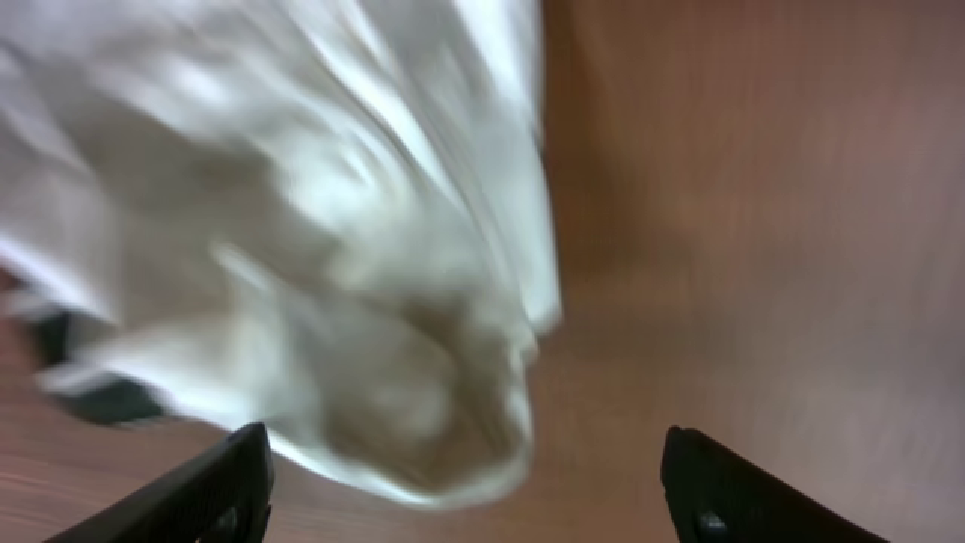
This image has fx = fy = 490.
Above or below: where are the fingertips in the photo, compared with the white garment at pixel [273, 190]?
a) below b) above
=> a
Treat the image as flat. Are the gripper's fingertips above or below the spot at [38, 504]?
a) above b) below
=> a
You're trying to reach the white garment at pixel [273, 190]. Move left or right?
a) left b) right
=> a
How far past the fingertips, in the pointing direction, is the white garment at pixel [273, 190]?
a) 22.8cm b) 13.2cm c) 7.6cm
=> b
